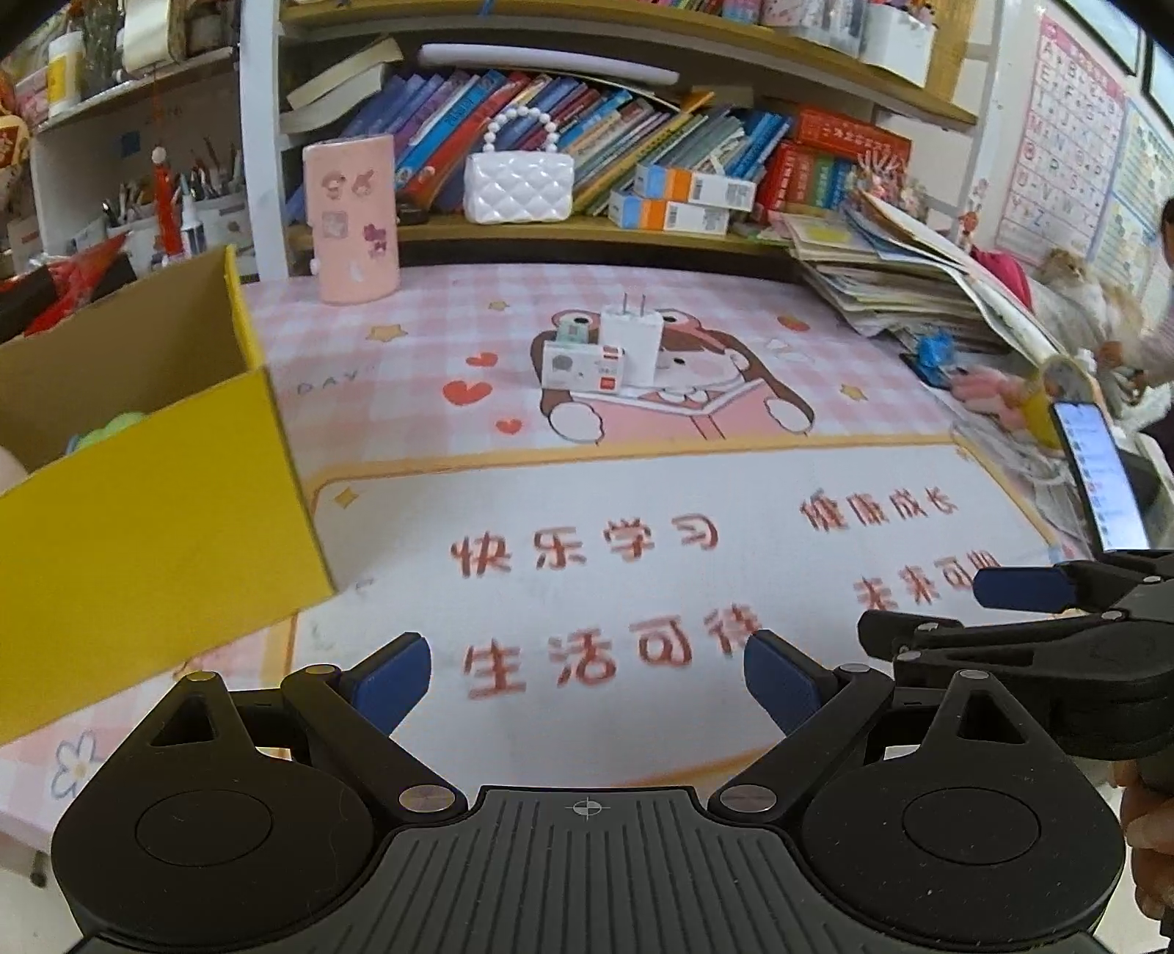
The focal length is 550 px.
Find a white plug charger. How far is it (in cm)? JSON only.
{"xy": [633, 346], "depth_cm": 37.4}
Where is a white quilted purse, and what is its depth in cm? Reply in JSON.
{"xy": [519, 188], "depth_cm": 54.0}
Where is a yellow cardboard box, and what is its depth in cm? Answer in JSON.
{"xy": [147, 514], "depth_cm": 14.5}
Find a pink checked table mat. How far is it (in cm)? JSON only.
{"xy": [661, 470], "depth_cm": 32.1}
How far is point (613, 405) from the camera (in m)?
0.370
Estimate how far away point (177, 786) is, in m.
0.051
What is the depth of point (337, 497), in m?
0.278
